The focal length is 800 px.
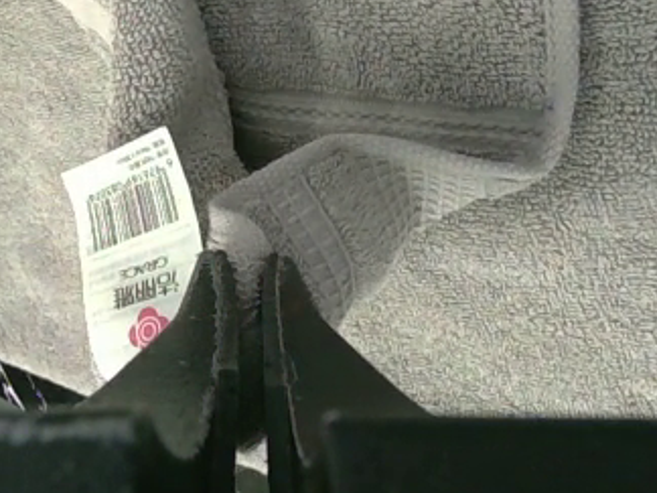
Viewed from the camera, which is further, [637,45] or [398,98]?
[398,98]

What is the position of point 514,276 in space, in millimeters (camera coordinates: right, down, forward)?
(45, 7, 201)

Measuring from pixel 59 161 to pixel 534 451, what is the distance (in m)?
0.263

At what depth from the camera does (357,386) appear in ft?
0.288

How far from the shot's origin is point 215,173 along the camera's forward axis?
175 mm

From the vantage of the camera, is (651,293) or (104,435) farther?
(651,293)

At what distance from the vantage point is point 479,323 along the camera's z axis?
0.710ft

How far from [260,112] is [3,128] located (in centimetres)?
12.8

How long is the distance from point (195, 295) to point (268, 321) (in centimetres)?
1.5

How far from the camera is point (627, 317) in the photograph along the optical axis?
188 millimetres

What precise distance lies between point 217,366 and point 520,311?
127mm

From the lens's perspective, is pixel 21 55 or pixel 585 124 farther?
pixel 21 55

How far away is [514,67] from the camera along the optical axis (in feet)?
0.558

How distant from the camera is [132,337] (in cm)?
15.4

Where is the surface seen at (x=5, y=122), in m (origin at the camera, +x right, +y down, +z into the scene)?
(-0.120, -0.046, 0.284)

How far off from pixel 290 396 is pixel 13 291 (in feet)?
0.969

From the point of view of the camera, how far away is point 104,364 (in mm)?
157

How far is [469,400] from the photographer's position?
0.235 metres

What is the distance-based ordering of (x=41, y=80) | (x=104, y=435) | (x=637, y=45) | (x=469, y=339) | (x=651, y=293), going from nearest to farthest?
(x=104, y=435), (x=637, y=45), (x=651, y=293), (x=469, y=339), (x=41, y=80)

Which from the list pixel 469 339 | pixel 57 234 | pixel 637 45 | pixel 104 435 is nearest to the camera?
pixel 104 435

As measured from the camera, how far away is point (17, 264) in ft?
1.100

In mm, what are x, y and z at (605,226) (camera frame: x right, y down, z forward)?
(60, -5, 179)
